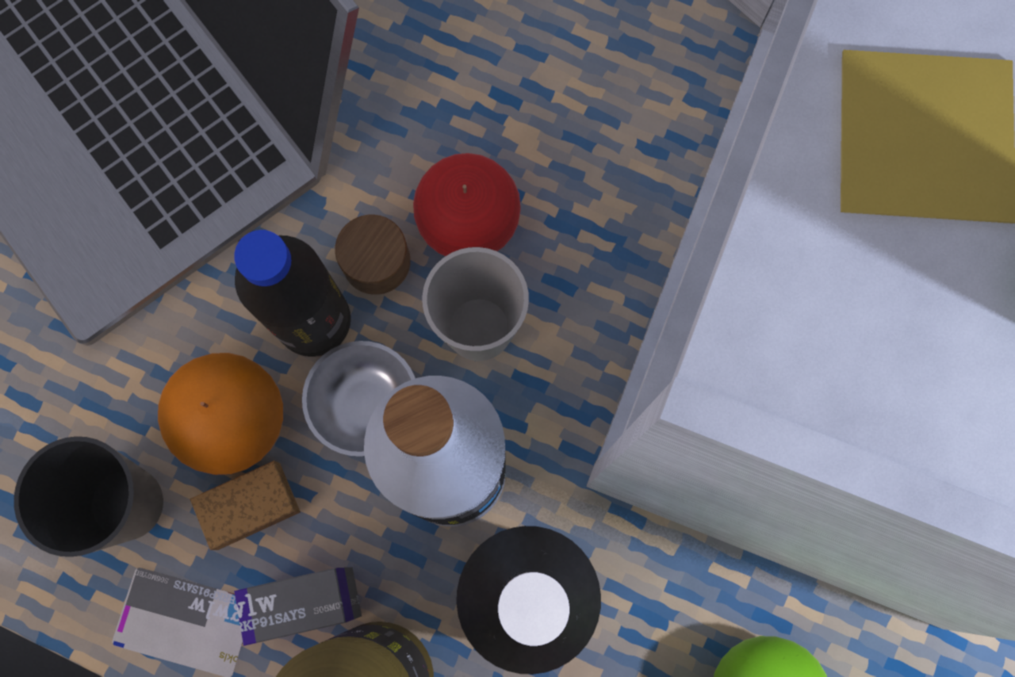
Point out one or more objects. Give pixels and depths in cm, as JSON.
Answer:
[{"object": "bottle", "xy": [437, 450], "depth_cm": 49.3}, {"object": "card", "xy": [180, 622], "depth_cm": 75.7}]

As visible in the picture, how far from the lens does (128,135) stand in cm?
81.3

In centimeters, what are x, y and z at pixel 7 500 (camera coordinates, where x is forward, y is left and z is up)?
(77.4, 35.0, -11.3)

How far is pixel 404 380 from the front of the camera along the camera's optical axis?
30.54 inches

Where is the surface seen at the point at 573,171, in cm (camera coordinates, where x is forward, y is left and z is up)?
(82.1, -4.9, 12.4)

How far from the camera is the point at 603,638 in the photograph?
2.478 feet

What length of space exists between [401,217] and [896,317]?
1.543 feet

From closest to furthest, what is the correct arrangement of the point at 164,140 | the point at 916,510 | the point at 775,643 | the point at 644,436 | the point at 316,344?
the point at 916,510, the point at 644,436, the point at 775,643, the point at 316,344, the point at 164,140

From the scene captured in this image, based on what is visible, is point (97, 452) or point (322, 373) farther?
point (322, 373)

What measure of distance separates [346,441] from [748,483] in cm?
37.2

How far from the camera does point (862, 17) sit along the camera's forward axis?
0.430m

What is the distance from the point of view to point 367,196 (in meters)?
0.817

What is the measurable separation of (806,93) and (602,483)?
34.4cm

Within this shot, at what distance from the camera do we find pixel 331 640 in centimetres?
58.4

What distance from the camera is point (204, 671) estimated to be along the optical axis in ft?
2.465

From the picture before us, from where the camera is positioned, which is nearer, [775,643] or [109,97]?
[775,643]

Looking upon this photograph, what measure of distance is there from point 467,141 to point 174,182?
216 mm

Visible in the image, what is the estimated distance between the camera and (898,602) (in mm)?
699
